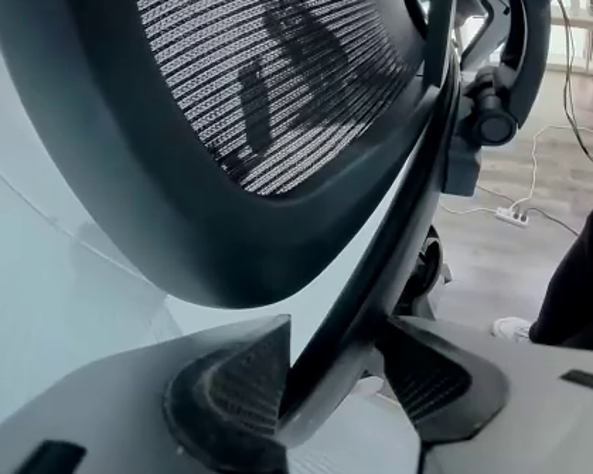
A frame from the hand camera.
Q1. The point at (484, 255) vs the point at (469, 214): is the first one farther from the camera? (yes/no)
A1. no

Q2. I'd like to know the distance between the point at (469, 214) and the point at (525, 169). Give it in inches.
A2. approx. 21.9 in

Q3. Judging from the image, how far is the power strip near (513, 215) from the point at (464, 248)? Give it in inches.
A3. approx. 13.9 in

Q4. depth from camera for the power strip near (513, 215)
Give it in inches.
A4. approx. 31.3 in

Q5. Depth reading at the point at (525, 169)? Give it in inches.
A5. approx. 32.6 in

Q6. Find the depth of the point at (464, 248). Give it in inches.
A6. approx. 35.6 in

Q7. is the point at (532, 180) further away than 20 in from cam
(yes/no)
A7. yes

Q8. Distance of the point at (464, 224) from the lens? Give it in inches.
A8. approx. 37.6 in

